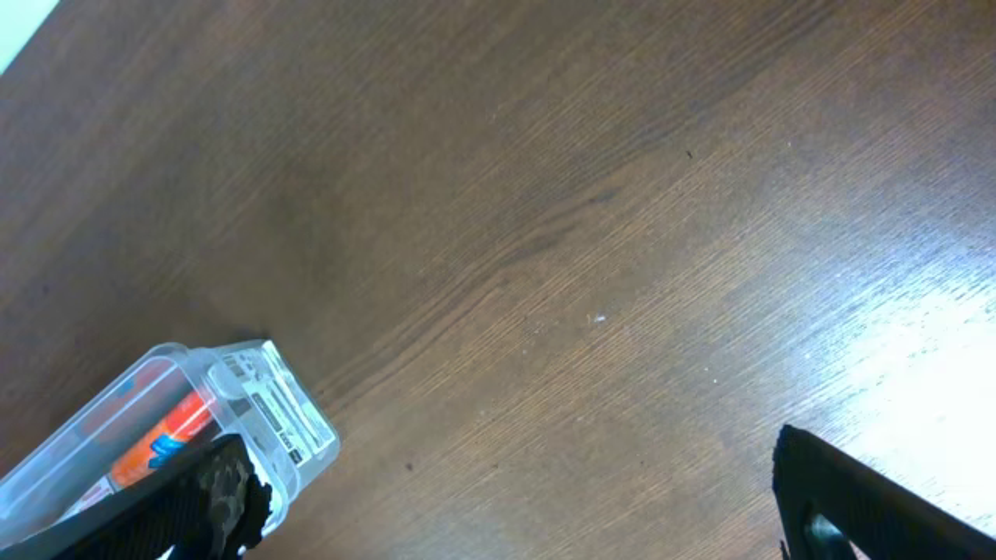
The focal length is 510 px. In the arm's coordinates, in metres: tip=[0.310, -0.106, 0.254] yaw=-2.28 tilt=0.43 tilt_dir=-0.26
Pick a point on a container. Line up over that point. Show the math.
Container: pixel (240, 378)
Spot straight below the gripper: (567, 311)
Gap right in the picture ≈ -0.217 m
Gap up in the picture ≈ -0.047 m
Picture right, in the arm's axes = (cos(yaw), sin(yaw)) = (cos(-2.28), sin(-2.28)) = (-0.651, -0.759)
Picture up, in the arm's axes = (-sin(yaw), cos(yaw)) = (0.759, -0.651)
Move = gap right × picture right + gap up × picture up = -0.217 × (-0.651, -0.759) + (-0.047) × (0.759, -0.651) = (0.106, 0.195) m
New position = tip + move = (0.310, -0.106) + (0.106, 0.195) = (0.416, 0.089) m
Distance to move = √(0.106² + 0.195²) = 0.222 m
Already lined up (within 0.02 m)? 0.222 ≥ 0.02, so no
